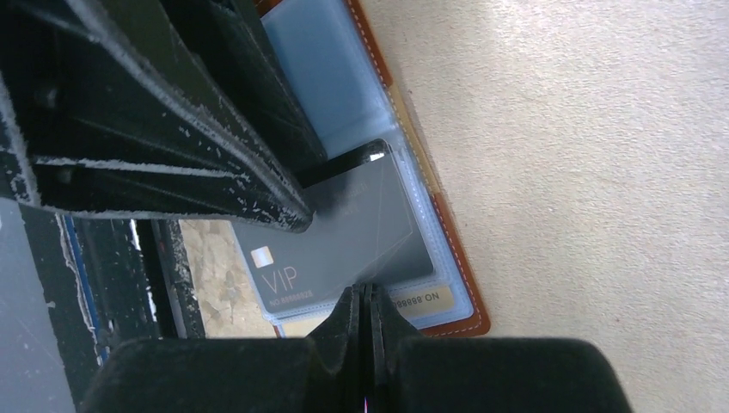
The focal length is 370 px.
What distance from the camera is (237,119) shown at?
4.01 inches

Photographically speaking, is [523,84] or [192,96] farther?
[523,84]

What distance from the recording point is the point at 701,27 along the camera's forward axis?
0.104 m

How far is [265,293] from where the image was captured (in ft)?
0.555

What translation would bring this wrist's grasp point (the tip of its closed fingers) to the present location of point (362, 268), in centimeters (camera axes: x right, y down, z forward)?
(-0.2, -0.3, 0.3)

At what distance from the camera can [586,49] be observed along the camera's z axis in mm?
115

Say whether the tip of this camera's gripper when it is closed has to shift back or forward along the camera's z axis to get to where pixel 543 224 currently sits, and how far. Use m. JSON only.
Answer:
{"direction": "back", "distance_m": 0.018}

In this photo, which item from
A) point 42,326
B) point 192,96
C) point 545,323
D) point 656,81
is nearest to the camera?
point 192,96

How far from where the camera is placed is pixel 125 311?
0.236 metres

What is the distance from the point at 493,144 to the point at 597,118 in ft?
0.108

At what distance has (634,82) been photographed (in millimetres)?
112

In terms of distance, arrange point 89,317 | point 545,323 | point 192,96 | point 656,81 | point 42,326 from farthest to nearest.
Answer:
point 42,326 → point 89,317 → point 545,323 → point 656,81 → point 192,96

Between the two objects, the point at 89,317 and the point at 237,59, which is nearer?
the point at 237,59

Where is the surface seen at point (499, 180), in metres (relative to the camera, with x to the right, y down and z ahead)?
(0.046, -0.011, 0.133)

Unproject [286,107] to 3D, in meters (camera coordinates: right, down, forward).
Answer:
(-0.029, -0.036, 0.128)

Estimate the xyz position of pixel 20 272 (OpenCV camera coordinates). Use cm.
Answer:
(-26.0, 4.5, 27.4)

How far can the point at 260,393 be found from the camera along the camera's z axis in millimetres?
31

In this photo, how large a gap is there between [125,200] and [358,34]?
0.324ft

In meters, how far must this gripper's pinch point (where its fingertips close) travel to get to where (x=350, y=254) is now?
0.012

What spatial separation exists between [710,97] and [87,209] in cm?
18.3

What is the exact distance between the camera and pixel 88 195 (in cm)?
10.9

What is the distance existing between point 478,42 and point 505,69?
0.013 m

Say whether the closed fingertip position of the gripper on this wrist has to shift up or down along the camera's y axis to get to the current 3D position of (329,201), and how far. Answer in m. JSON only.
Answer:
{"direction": "up", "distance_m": 0.030}

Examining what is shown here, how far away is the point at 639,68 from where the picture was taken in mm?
111

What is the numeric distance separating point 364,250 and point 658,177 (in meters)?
0.102

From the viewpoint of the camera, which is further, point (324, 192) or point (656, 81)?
point (324, 192)
